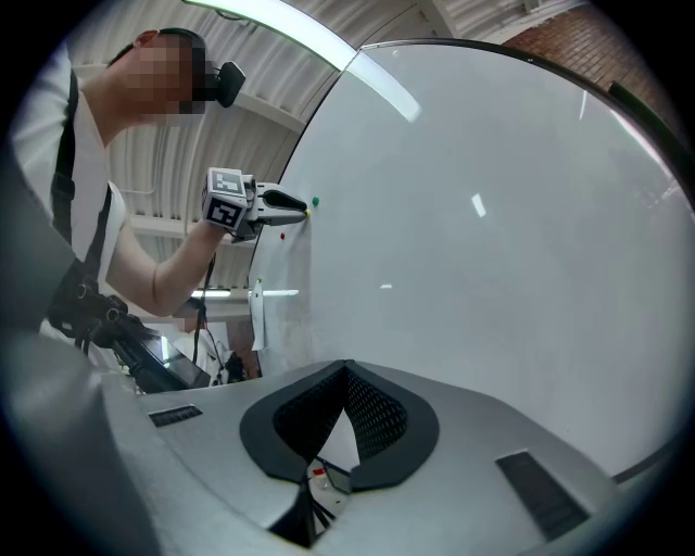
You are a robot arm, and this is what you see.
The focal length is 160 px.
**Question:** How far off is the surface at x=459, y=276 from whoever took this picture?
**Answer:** It's 0.143 meters away.

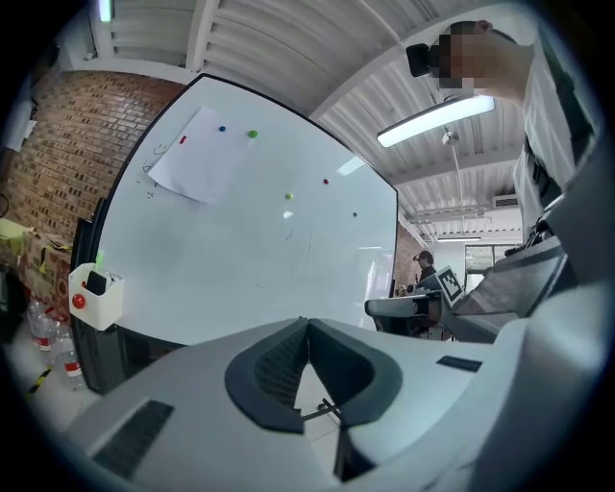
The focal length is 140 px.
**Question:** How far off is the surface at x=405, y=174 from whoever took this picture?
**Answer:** It's 2.380 meters away.

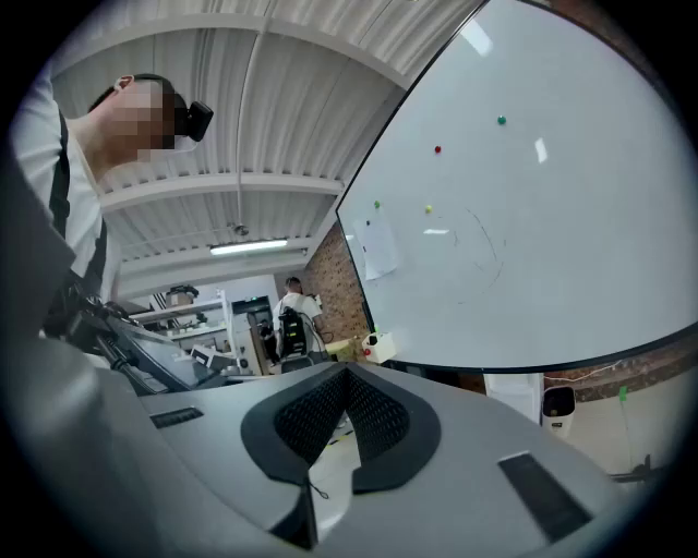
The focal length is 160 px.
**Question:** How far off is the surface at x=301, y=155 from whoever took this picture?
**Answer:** It's 1.837 meters away.

